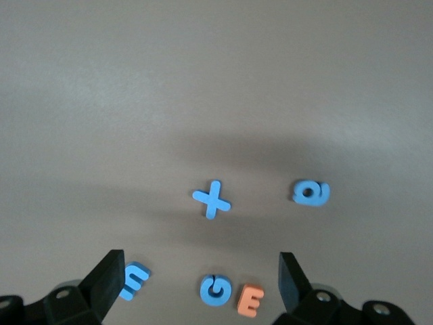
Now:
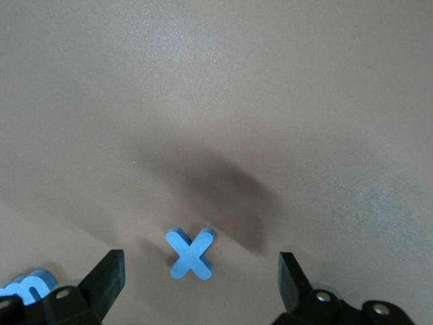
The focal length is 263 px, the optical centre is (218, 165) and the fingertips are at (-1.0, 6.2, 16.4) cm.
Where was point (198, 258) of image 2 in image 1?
[218, 199]
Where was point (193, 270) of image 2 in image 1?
[219, 208]
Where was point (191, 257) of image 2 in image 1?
[213, 201]
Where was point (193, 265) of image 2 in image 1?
[218, 205]
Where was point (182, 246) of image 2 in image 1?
[205, 197]
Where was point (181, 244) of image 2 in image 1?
[204, 196]
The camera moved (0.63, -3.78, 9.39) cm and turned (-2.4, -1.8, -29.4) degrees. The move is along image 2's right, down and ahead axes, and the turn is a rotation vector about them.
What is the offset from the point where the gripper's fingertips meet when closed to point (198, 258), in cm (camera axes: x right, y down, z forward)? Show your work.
In image 1: (218, 199)
Lens distortion: small
With the camera's turn undone = (218, 199) rotated by (2.4, 1.8, 29.4) degrees = (212, 186)
Parallax in y = 186 - 258 = -72 px
Pixels from centre = 186 - 165 = 21 px
Depth = (focal length * move down - pixels from centre * move ahead) / parallax = (263 * (-3.78) - 21 * 9.39) / (-72) = (-994.14 - 197.19) / (-72) = -1191.33 / (-72) = 16.5 cm
Right of the camera = (x - centre x) * depth / focal length = (198 - 218) * 16.5 / 263 = -1.3 cm
Down from the camera = (y - centre y) * depth / focal length = (258 - 165) * 16.5 / 263 = 5.8 cm
From the fingertips = (right, down, depth) - fingertips = (-1.3, 5.8, 16.5) - (-1.0, 6.2, 16.4) = (-0.3, -0.4, 0.1) cm
Between the fingers? yes
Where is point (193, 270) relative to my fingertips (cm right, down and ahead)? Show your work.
In image 1: (219, 208)
Lens distortion: small
With the camera's turn undone = (219, 208) rotated by (2.4, 1.8, 29.4) degrees = (209, 194)
Parallax in y = 194 - 270 = -76 px
Pixels from centre = 194 - 165 = 29 px
Depth = (focal length * move down - pixels from centre * move ahead) / parallax = (263 * (-3.78) - 29 * 9.39) / (-76) = (-994.14 - 272.31) / (-76) = -1266.45 / (-76) = 16.7 cm
Right of the camera = (x - centre x) * depth / focal length = (193 - 218) * 16.7 / 263 = -1.6 cm
Down from the camera = (y - centre y) * depth / focal length = (270 - 165) * 16.7 / 263 = 6.7 cm
From the fingertips = (right, down, depth) - fingertips = (-1.6, 6.7, 16.7) - (-1.0, 6.2, 16.4) = (-0.6, 0.5, 0.3) cm
Between the fingers? yes
